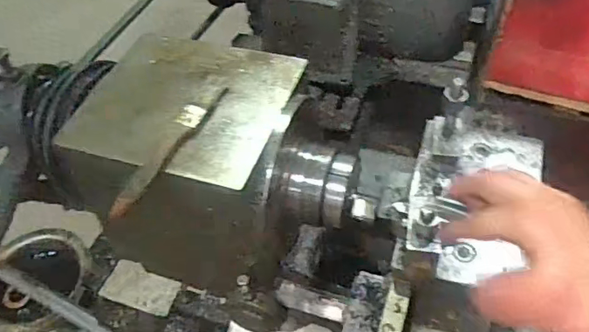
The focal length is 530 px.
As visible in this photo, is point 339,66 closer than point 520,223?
No

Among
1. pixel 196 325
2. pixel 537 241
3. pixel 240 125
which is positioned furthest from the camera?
pixel 196 325

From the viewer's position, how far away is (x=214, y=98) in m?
0.454

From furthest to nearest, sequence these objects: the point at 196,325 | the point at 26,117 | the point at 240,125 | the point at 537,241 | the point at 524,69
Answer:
the point at 196,325, the point at 524,69, the point at 26,117, the point at 240,125, the point at 537,241

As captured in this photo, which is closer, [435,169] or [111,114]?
[111,114]

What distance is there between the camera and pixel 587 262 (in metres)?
0.291

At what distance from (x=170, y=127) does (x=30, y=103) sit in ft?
0.549

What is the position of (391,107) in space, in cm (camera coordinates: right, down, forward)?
(18.1, -11.0, 99.4)

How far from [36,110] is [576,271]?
0.462 meters

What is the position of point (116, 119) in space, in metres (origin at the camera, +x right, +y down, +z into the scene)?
(-0.152, -0.040, 0.455)

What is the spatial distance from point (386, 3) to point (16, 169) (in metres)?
0.457

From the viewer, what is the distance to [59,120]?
0.486 meters

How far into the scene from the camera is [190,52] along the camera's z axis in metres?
0.498

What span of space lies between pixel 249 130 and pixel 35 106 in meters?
0.225

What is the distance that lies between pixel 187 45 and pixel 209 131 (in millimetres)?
117

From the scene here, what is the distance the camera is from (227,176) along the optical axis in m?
0.407

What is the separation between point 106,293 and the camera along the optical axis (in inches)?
57.47

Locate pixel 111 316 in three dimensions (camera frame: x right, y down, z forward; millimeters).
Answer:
(-228, 187, 668)

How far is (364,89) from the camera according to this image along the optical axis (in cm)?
75.1

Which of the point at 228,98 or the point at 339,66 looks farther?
the point at 339,66

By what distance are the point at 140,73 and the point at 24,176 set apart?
0.159 meters

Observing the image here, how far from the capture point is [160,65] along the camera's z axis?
49.4 centimetres

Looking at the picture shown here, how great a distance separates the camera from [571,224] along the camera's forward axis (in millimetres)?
301
